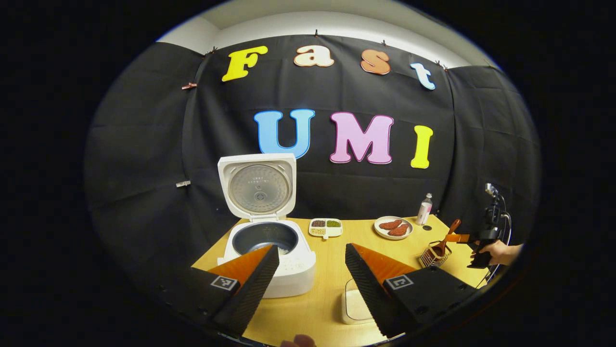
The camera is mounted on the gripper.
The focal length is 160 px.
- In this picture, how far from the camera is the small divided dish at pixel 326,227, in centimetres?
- About 69.3 cm.
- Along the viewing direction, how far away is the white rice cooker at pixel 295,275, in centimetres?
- Maybe 25.3 cm.
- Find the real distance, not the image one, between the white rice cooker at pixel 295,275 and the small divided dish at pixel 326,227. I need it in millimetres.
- 457 mm or so.
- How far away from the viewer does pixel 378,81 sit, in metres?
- Around 0.660 m.
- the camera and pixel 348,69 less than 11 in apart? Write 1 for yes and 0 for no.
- 0
